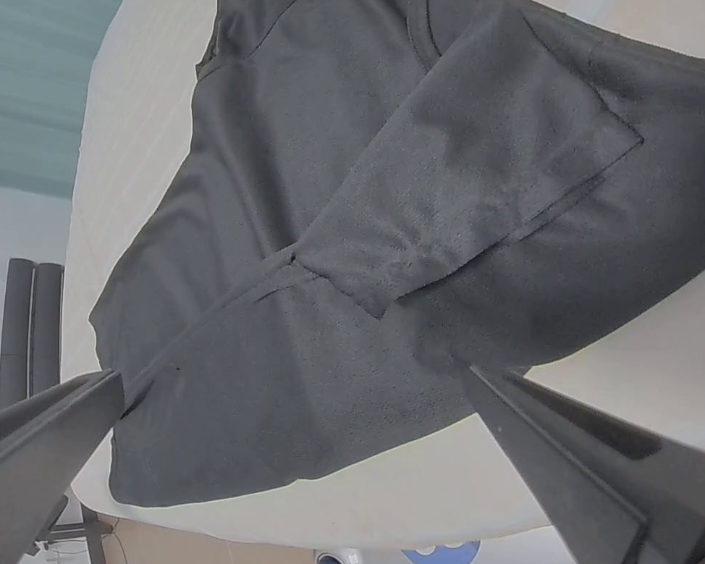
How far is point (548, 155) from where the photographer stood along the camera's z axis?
138 mm

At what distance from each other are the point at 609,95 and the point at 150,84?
0.608 meters

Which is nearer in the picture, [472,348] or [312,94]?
[472,348]

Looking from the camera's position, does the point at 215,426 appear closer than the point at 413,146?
No

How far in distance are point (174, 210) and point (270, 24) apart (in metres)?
0.205

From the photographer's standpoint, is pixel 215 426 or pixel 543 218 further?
pixel 215 426

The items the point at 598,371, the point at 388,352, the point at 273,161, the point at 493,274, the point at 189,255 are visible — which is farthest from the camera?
the point at 189,255

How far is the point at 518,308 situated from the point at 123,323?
0.446m

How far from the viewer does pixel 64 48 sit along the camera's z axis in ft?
3.931

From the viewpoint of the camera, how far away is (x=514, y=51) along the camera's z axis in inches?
5.71

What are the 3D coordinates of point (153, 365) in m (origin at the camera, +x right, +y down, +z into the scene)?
(-0.197, 0.092, 0.351)

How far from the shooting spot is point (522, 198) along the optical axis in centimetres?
13.8

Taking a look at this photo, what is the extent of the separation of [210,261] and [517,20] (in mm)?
270

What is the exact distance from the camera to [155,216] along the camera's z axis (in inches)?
14.85

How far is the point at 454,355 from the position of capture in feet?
0.528

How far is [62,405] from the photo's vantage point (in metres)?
0.062

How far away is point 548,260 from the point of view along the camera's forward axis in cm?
13.9

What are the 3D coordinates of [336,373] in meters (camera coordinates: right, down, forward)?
(-0.008, 0.049, 0.202)

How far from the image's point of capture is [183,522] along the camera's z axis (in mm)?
331

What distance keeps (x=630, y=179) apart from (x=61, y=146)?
100.85 inches

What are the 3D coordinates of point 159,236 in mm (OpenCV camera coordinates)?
(-207, -43, 369)

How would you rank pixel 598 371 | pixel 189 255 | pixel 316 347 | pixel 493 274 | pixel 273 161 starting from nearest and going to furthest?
pixel 598 371, pixel 493 274, pixel 316 347, pixel 273 161, pixel 189 255

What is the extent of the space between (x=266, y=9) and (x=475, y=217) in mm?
268
